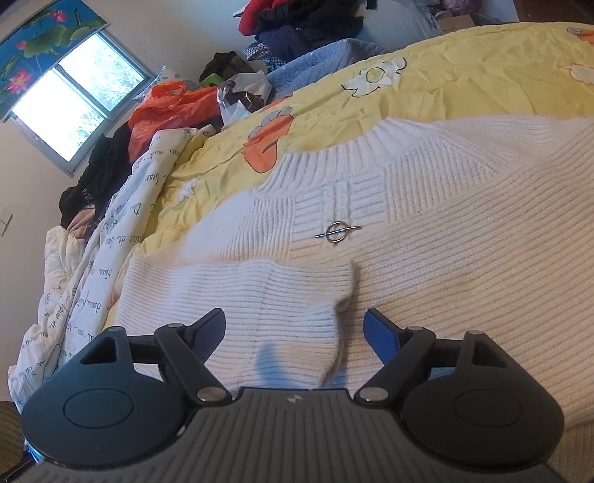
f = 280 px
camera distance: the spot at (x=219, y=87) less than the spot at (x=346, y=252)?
no
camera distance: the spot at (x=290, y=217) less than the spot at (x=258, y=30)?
yes
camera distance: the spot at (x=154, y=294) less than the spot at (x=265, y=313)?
no
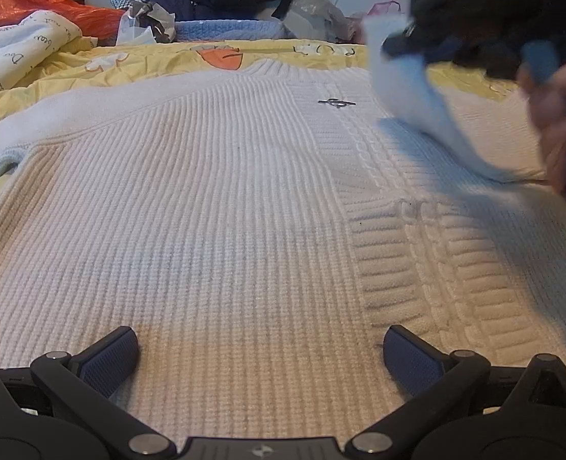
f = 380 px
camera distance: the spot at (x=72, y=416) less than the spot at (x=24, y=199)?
yes
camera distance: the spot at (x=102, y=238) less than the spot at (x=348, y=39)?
yes
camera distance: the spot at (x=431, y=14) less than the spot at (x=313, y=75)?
yes
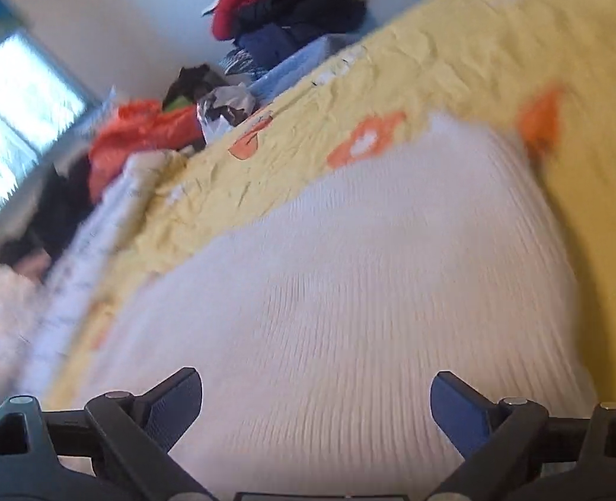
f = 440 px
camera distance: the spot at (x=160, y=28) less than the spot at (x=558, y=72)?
no
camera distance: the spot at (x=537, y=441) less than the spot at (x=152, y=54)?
yes
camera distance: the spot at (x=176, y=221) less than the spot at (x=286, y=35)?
yes
